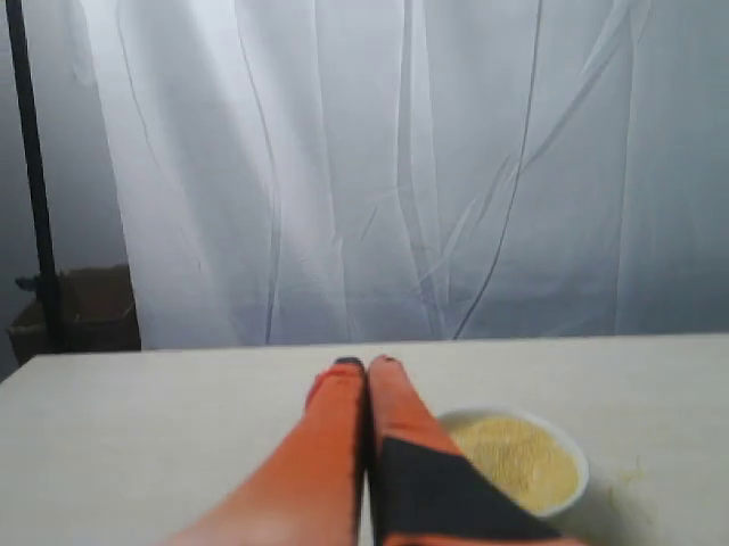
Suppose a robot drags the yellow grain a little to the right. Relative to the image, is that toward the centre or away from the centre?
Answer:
away from the centre
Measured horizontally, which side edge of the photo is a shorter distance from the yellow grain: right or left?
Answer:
right
